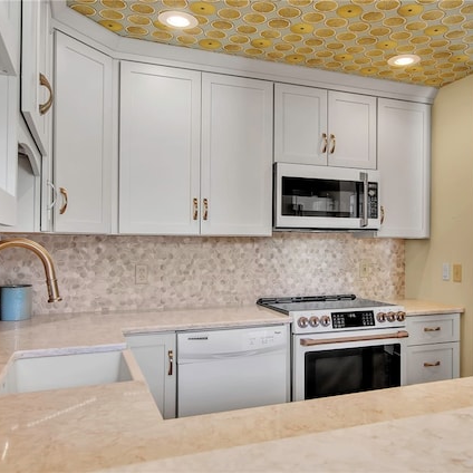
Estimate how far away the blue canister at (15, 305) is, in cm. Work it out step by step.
Opposite edges: (15, 284), (15, 321)
Actual size ≈ 19.1 cm
Size in pixels = 321 − 284 = 37 px
Focal length ≈ 460 px
Depth = focal length × actual size / size in pixels = 460 × 19.1 / 37 = 237.5 cm
